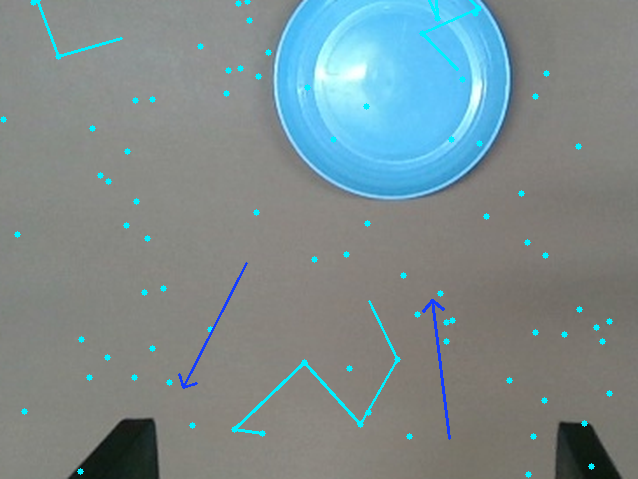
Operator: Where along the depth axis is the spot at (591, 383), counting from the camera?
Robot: It's about 60.6 cm away.
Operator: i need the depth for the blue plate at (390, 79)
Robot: Around 57.7 cm.
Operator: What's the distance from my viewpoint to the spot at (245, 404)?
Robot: Somewhere near 66.0 cm.
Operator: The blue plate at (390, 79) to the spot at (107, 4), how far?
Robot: About 25.9 cm apart.
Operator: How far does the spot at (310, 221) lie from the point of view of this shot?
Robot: The spot at (310, 221) sits about 61.8 cm away.
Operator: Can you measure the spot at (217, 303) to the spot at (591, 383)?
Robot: approx 35.3 cm
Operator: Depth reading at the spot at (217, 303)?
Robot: Looks like 64.6 cm.
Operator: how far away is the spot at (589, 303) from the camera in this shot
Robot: 59.3 cm.
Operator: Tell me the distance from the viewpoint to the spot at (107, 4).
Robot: Close to 61.0 cm.
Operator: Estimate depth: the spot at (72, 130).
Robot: It's 63.6 cm away.
